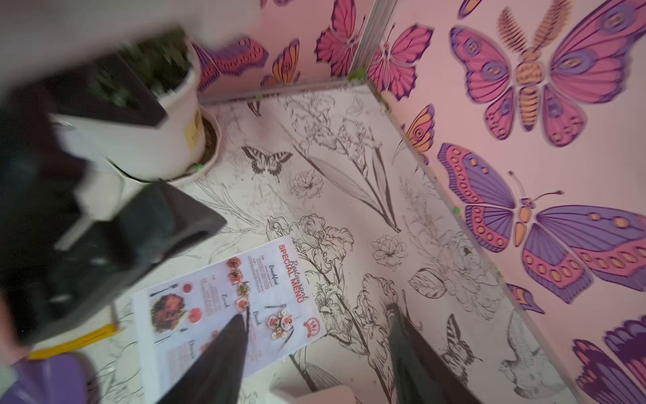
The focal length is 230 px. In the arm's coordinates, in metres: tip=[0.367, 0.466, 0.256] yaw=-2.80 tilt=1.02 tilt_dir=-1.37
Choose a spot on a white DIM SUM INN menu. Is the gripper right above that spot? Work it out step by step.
White DIM SUM INN menu: at (185, 309)
Spot straight below the gripper: (276, 338)
Gap right in the picture: about -0.116 m
Gap up in the picture: about 0.027 m
Picture right, in the arm's axes = (cos(yaw), sin(yaw)) = (cos(-2.80), sin(-2.80)) = (-0.942, -0.335)
Picture up, in the arm's axes = (-sin(yaw), cos(yaw)) = (0.335, -0.942)
Move = gap right * picture right + gap up * picture up = -0.116 * (-0.942, -0.335) + 0.027 * (0.335, -0.942) = (0.118, 0.013) m
Target = tip + move = (0.367, 0.466) + (0.118, 0.013) = (0.485, 0.479) m
Length of the move = sqrt(0.118^2 + 0.013^2) = 0.119 m
Lined up (within 0.02 m)? 0.119 >= 0.02, so no
